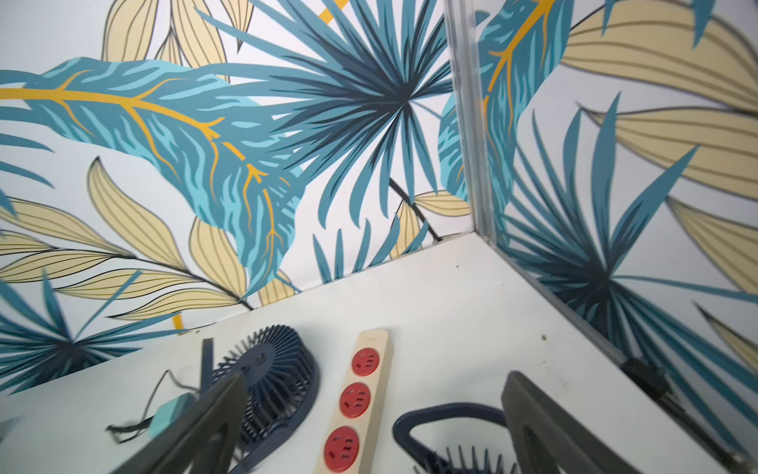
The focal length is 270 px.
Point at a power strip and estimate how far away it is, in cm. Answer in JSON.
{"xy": [346, 456], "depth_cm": 26.3}
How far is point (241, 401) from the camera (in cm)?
9.3
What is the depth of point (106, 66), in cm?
39.7
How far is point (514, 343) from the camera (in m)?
0.332
